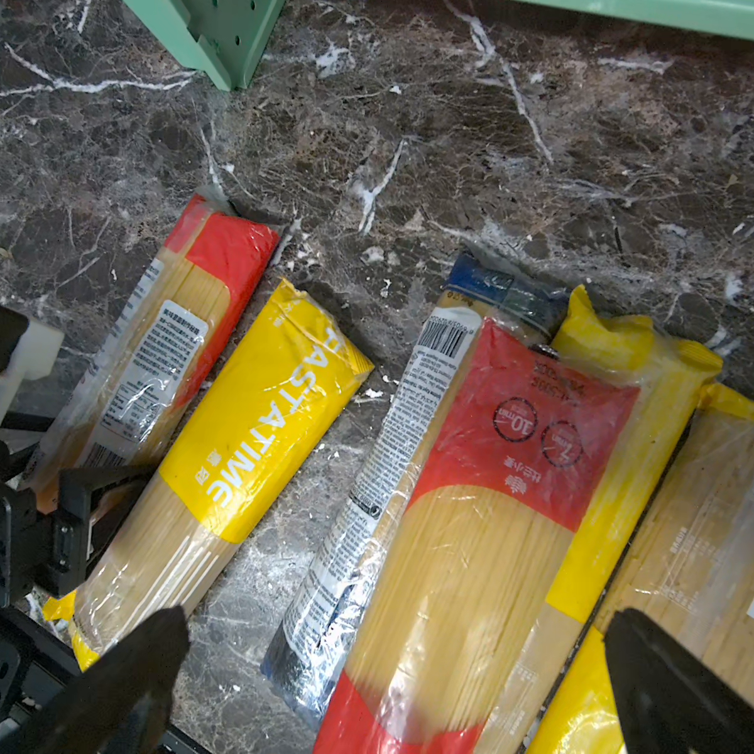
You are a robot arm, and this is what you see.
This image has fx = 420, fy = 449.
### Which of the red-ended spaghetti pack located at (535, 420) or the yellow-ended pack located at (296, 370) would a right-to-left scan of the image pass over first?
The red-ended spaghetti pack

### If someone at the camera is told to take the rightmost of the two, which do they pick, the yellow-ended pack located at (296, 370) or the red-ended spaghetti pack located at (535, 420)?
The red-ended spaghetti pack

